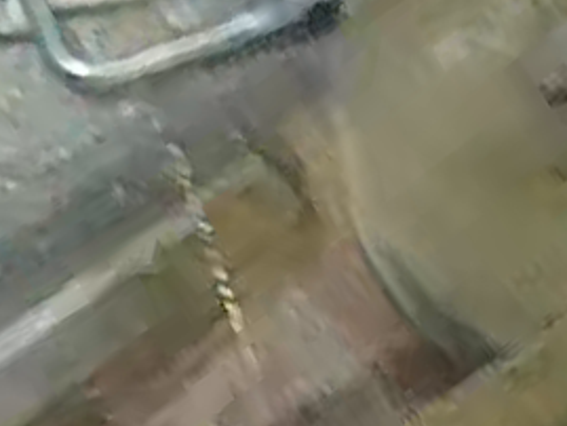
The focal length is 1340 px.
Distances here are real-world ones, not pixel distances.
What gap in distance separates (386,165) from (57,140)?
0.205 metres

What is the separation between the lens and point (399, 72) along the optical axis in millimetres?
358

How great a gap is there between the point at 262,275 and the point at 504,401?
97 millimetres

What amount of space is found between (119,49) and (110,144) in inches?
1.52

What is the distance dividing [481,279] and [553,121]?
0.046 m

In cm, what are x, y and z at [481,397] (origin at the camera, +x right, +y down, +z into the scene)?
(4.8, 4.5, 32.6)

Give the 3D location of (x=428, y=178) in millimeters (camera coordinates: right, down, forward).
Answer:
(38, -9, 348)

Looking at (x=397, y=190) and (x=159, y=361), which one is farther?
(x=159, y=361)

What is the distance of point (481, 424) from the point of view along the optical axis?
1.068 ft

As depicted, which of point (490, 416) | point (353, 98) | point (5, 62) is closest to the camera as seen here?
point (490, 416)

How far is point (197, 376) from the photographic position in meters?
0.384

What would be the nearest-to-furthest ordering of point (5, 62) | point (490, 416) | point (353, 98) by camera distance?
point (490, 416)
point (353, 98)
point (5, 62)

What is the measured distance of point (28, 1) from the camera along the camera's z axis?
0.532 m

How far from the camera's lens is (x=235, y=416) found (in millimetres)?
381

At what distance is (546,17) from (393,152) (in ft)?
0.185

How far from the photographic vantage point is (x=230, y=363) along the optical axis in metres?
0.383

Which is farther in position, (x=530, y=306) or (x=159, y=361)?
(x=159, y=361)

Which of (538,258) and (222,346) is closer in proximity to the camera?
(538,258)

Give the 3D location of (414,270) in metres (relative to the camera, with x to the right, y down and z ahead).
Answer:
(0.034, 0.015, 0.346)

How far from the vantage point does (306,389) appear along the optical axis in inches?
15.02

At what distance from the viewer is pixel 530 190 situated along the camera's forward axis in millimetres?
345

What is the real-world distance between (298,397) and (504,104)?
10.2 centimetres

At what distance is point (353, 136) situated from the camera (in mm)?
355
